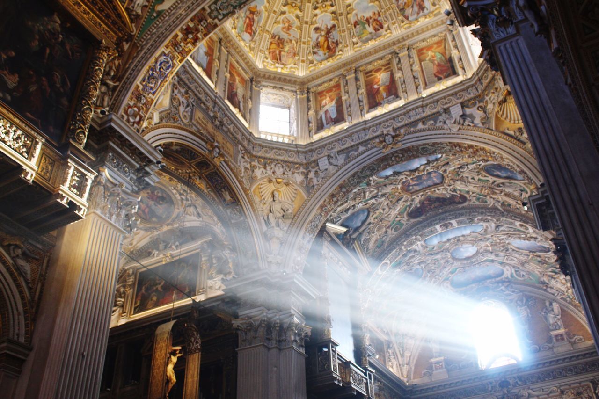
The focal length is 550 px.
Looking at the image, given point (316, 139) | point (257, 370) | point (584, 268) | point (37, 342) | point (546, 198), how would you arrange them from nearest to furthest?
point (584, 268) < point (37, 342) < point (546, 198) < point (257, 370) < point (316, 139)

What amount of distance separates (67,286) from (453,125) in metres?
9.30

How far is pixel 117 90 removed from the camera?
910 centimetres

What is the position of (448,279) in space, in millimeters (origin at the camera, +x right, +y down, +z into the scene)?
(5630, 3005, 20812)

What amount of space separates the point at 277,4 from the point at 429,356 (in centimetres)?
1409

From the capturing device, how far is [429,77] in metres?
14.1

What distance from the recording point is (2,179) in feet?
21.1

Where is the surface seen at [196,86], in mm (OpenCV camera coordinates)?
(-2320, -2536, 12391)

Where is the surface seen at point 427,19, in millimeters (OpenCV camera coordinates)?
(3394, -4782, 14664)

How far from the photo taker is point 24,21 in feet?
23.9

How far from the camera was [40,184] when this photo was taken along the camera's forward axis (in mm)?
6613

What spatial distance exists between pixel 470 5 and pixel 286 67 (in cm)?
1033

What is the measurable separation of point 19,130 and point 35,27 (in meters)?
1.73

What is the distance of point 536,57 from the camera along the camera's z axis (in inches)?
205

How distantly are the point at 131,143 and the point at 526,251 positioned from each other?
1428 cm

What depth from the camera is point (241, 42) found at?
48.8ft

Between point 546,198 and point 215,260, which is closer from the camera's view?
point 546,198

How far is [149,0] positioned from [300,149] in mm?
5919

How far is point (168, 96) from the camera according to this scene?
37.5 feet

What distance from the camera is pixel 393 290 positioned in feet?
64.7

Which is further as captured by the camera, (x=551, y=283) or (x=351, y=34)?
(x=551, y=283)

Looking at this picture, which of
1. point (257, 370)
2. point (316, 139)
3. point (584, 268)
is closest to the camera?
point (584, 268)

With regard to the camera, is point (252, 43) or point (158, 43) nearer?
point (158, 43)
